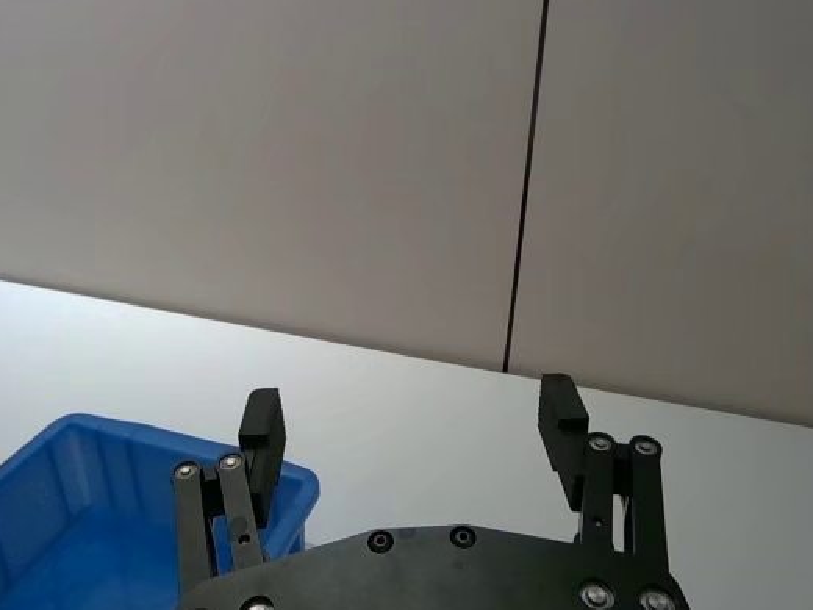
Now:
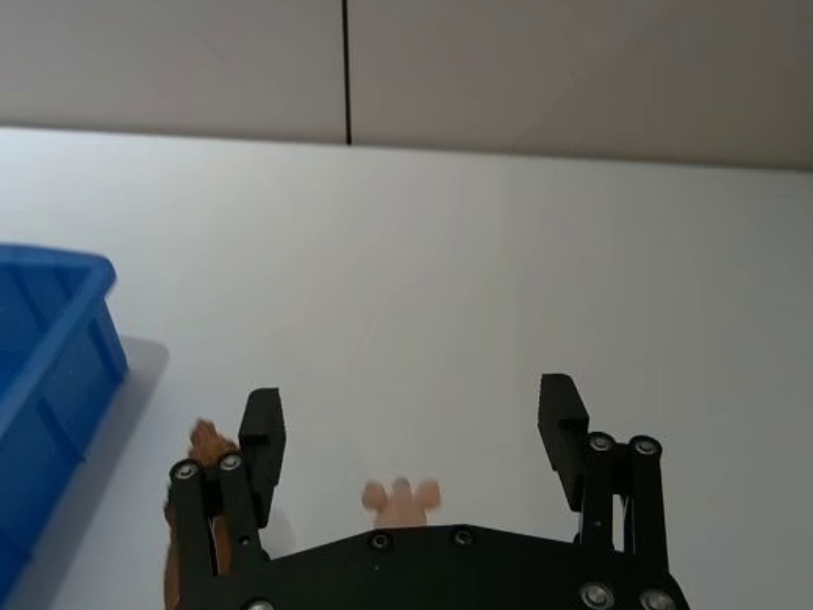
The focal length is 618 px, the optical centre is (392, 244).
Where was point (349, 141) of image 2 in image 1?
[505, 370]
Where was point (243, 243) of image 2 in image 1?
[409, 462]
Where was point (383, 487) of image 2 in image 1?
out of view
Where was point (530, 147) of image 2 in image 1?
[684, 398]
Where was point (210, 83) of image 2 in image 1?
[389, 304]
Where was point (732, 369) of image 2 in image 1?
out of view
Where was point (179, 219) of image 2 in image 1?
[351, 429]
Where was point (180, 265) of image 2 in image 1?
[352, 475]
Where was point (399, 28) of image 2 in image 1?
[566, 279]
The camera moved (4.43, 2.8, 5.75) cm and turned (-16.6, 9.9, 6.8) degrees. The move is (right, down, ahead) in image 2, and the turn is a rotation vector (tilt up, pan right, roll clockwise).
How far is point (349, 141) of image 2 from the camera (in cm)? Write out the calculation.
Same point in image 1: (505, 370)
Lens distortion: small
Without the rotation = (505, 370) rotated by (16.6, -9.9, -6.8) degrees = (399, 181)
Shift in x = 399 - 349 = 50 px
Pixels from centre = 399 - 392 = 7 px
Depth = (focal length · move right - pixels from centre · move ahead) / shift = (618 · 4.43 - 7 · 5.75) / 50 = (2737.74 - 40.25) / 50 = 2697.49 / 50 = 53.9 cm
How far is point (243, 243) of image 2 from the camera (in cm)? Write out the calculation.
Same point in image 1: (409, 462)
Lens distortion: small
Without the rotation = (409, 462) rotated by (16.6, -9.9, -6.8) degrees = (317, 278)
Shift in x = 317 - 243 = 74 px
Pixels from centre = 317 - 392 = -75 px
Depth = (focal length · move right - pixels from centre · move ahead) / shift = (618 · 4.43 - (-75) · 5.75) / 74 = (2737.74 - (-431.25)) / 74 = 3168.99 / 74 = 42.8 cm
